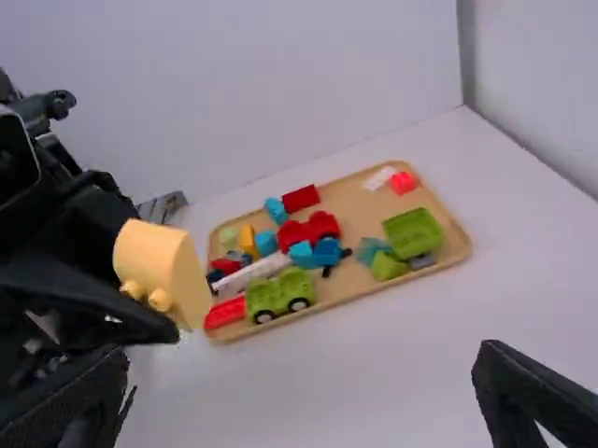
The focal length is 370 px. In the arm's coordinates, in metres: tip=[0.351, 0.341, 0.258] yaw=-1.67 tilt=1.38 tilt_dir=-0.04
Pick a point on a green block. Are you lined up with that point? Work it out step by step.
Green block: at (415, 234)
Going straight down, the gripper lands: below the picture
Gap right in the picture ~ 0.076 m
Gap up in the picture ~ 0.316 m
Picture right, in the arm's axes = (cos(yaw), sin(yaw)) = (cos(-1.67), sin(-1.67)) = (-0.099, -0.995)
Picture up, in the arm's axes = (-sin(yaw), cos(yaw)) = (0.995, -0.099)
Move = gap right * picture right + gap up * picture up = 0.076 * (-0.099, -0.995) + 0.316 * (0.995, -0.099) = (0.307, -0.107) m
Goal = tip + move = (0.351, 0.341) + (0.307, -0.107) = (0.658, 0.234) m
Length of the move = sqrt(0.307**2 + (-0.107)**2) = 0.325 m
Lined up (within 0.02 m)? 0.325 >= 0.02, so no
